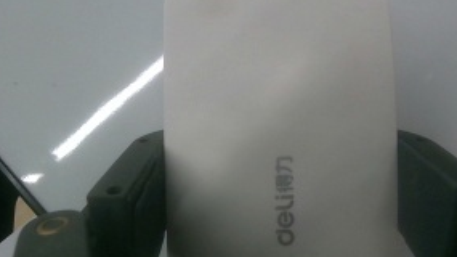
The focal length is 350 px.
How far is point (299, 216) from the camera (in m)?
0.09
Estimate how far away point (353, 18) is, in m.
0.10
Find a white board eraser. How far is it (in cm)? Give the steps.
Position in the image: (281, 118)
Opposite edges: (166, 142), (395, 139)
Apparent size = sqrt((395 - 166)**2 + (142 - 139)**2) = 229 px
Real size ~ 6.1 cm
Distance from the camera = focal length * real size / apparent size = 350 * 6.1 / 229 = 9.3 cm
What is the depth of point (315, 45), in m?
0.10
